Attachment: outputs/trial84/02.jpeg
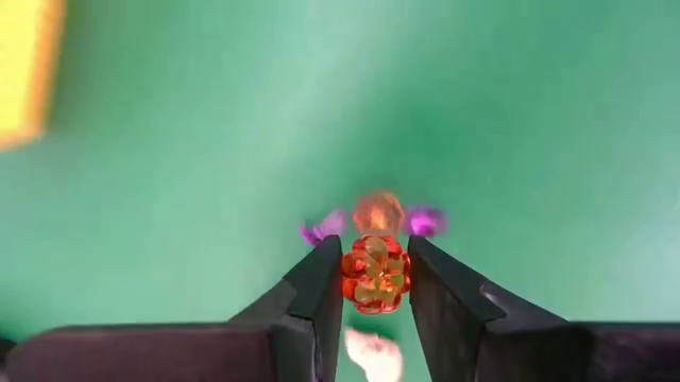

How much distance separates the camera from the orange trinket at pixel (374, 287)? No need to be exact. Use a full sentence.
The camera is separated from the orange trinket at pixel (374, 287) by 96 mm.
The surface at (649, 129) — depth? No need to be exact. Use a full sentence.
From the viewpoint of this photo, the surface at (649, 129) is 138 mm away.
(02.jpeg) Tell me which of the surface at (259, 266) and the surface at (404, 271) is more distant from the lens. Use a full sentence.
From the camera's viewpoint, the farther of the surface at (259, 266) and the surface at (404, 271) is the surface at (259, 266).
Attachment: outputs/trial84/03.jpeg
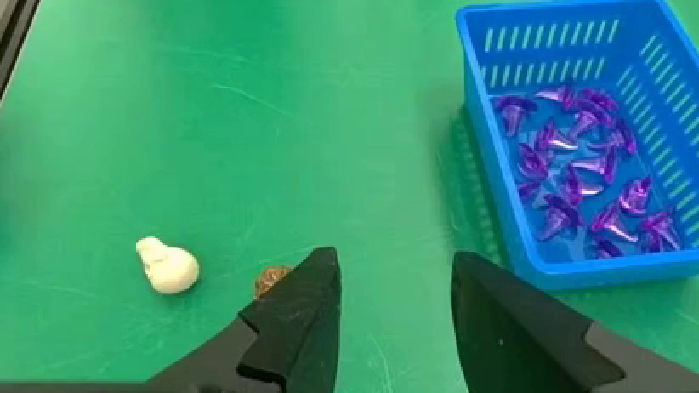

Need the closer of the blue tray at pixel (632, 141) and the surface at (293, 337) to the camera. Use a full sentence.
Of the blue tray at pixel (632, 141) and the surface at (293, 337), the shallower in depth is the surface at (293, 337).
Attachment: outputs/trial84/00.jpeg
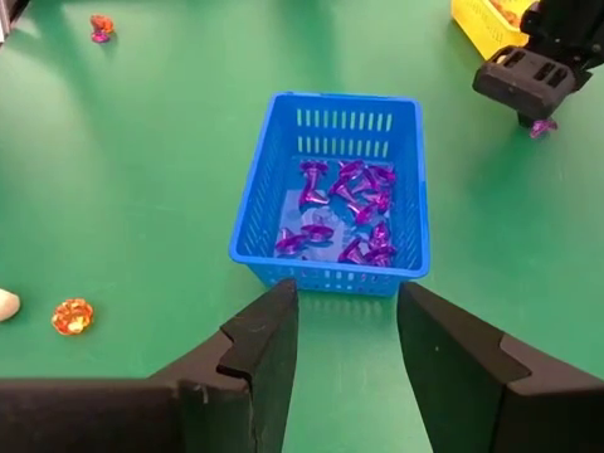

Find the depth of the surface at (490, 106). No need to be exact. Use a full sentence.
The distance between the lens and the surface at (490, 106) is 387 mm.
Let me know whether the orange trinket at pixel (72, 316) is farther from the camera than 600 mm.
no
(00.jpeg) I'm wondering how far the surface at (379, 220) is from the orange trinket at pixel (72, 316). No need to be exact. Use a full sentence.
The estimated distance from the surface at (379, 220) to the orange trinket at pixel (72, 316) is 218 mm.
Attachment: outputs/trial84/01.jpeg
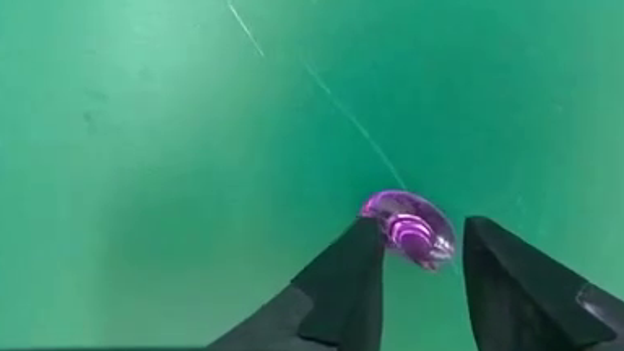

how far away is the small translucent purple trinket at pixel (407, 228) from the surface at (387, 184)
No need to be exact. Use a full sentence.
distance from the surface at (387, 184) to the small translucent purple trinket at pixel (407, 228) is roughly 11 mm
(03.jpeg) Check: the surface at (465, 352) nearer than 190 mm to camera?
yes
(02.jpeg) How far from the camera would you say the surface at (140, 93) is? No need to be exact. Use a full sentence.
The camera sees the surface at (140, 93) at a depth of 137 mm.
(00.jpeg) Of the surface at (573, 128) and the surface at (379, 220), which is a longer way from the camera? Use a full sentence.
Of the pair the surface at (573, 128) and the surface at (379, 220), the one farther out is the surface at (573, 128).
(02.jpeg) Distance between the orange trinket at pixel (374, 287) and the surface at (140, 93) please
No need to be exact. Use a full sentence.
A straight line from the orange trinket at pixel (374, 287) to the surface at (140, 93) would be 118 mm long.
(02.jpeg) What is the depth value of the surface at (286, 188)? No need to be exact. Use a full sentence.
From the lens, the surface at (286, 188) is about 143 mm away.
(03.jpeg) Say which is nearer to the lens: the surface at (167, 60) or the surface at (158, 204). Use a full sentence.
Comparing the surface at (167, 60) with the surface at (158, 204), the nearer to the camera is the surface at (158, 204).
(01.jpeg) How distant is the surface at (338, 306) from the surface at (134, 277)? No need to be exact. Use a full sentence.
Between the surface at (134, 277) and the surface at (338, 306), the distance is 68 mm.
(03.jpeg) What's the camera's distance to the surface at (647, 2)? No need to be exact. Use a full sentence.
Looking through the camera, the surface at (647, 2) is about 291 mm away.
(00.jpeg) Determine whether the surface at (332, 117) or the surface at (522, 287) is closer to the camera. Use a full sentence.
Of the two, the surface at (332, 117) and the surface at (522, 287), the one nearest the camera is the surface at (522, 287).
